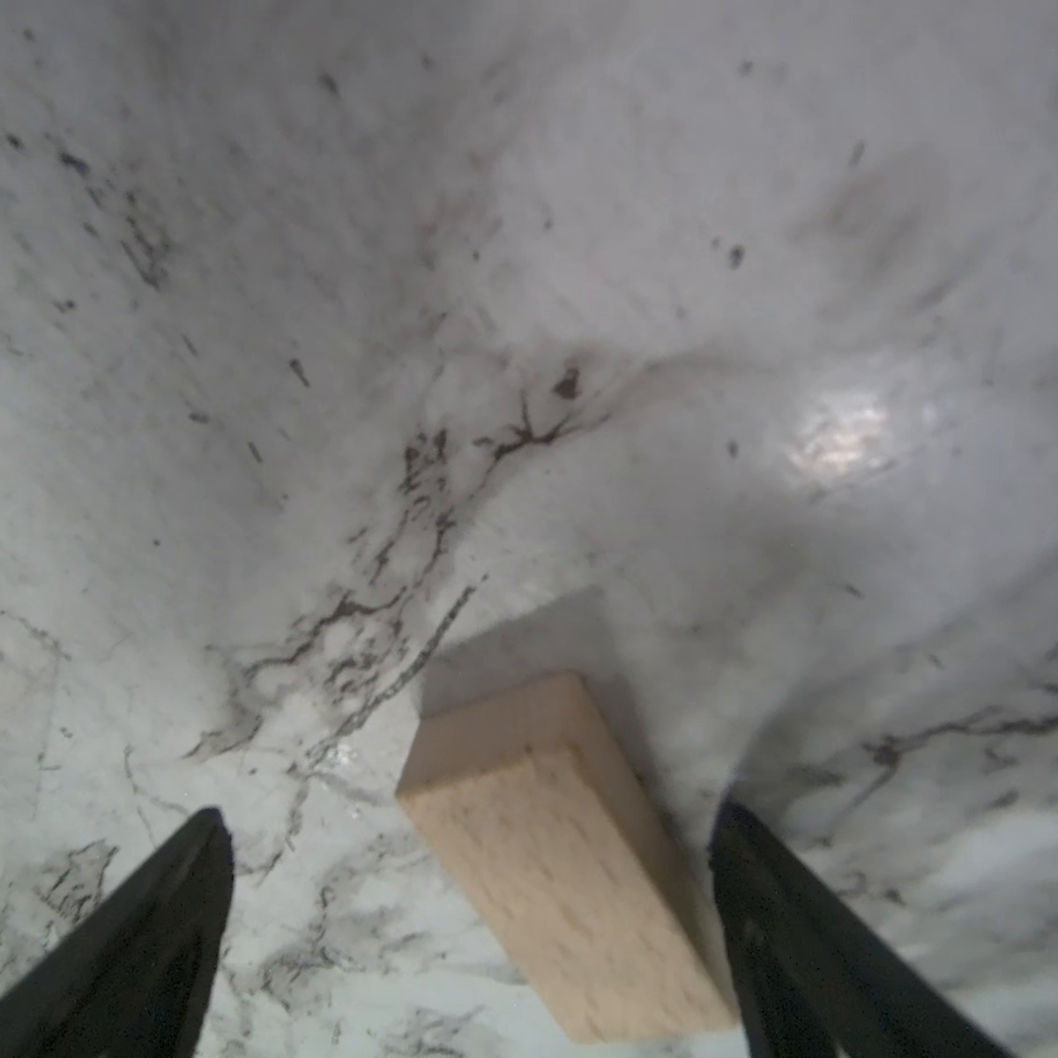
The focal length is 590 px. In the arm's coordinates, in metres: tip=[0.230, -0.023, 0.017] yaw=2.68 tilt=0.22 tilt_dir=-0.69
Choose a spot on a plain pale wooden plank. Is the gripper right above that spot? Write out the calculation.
Plain pale wooden plank: pixel (525, 802)
Going straight down, the gripper lands at: (468, 845)
Gap right in the image ~ 0.009 m
Gap up in the image ~ 0.017 m
Image right, in the arm's axes = (cos(yaw), sin(yaw)) = (cos(2.68), sin(2.68)) = (-0.895, 0.445)
Image up, in the arm's axes = (-sin(yaw), cos(yaw)) = (-0.445, -0.895)
Move = gap right * image right + gap up * image up = 0.009 * (-0.895, 0.445) + 0.017 * (-0.445, -0.895) = (-0.016, -0.011) m
Target = tip + move = (0.230, -0.023) + (-0.016, -0.011) = (0.214, -0.034) m
Length of the move = sqrt((-0.016)**2 + (-0.011)**2) = 0.019 m
Lined up (within 0.02 m)? 0.019 < 0.02, so yes
